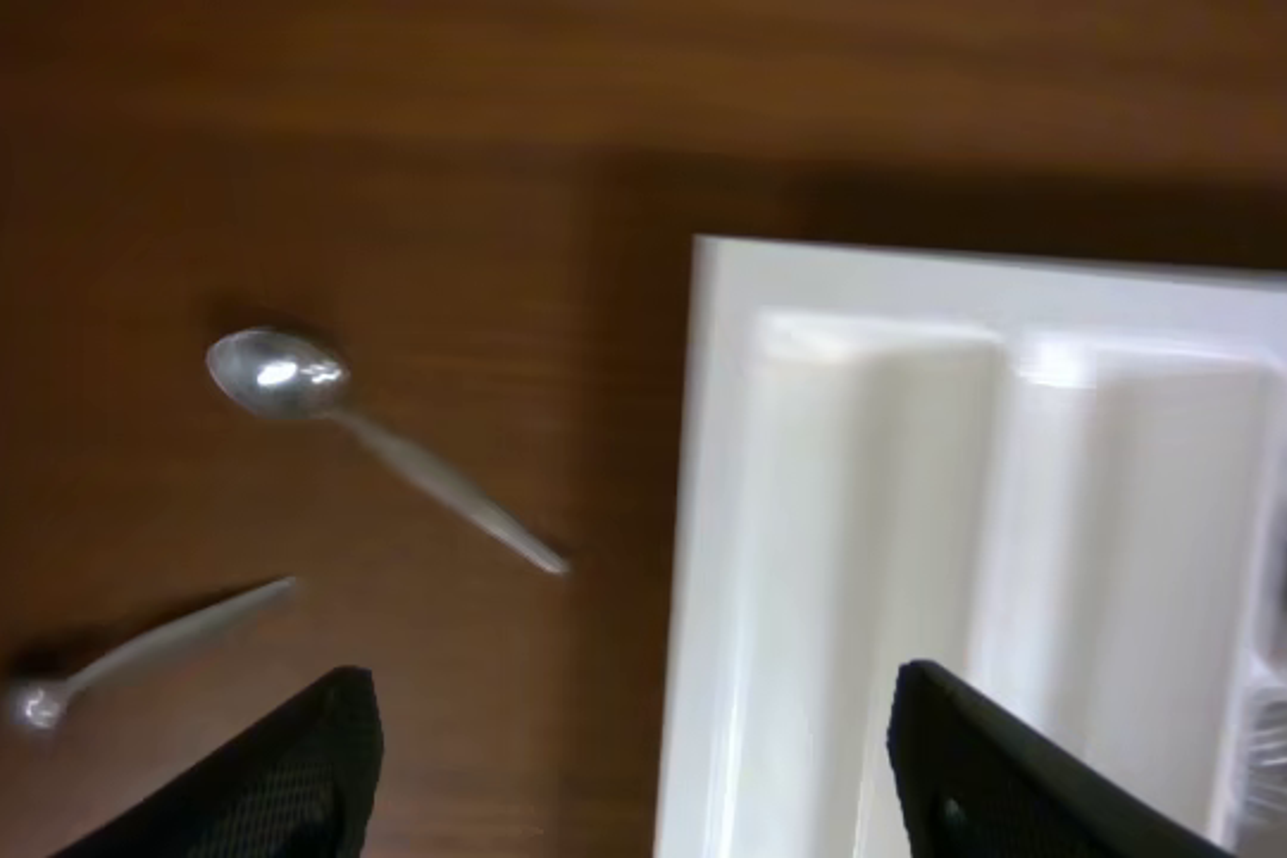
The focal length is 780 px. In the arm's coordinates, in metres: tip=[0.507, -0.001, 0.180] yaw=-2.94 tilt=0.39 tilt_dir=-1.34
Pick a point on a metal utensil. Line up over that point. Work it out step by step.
Metal utensil: at (275, 370)
Where the gripper would land: (647, 488)
Gap right in the image ≈ -0.130 m
Gap up in the image ≈ 0.042 m
Image right, in the arm's axes = (cos(yaw), sin(yaw)) = (cos(-2.94), sin(-2.94)) = (-0.980, -0.200)
Image up, in the arm's axes = (-sin(yaw), cos(yaw)) = (0.200, -0.980)
Move = gap right * image right + gap up * image up = -0.130 * (-0.980, -0.200) + 0.042 * (0.200, -0.980) = (0.136, -0.015) m
Goal = tip + move = (0.507, -0.001) + (0.136, -0.015) = (0.643, -0.016) m
Length of the move = sqrt(0.136^2 + (-0.015)^2) = 0.137 m
Already lined up (within 0.02 m)? 0.137 >= 0.02, so no
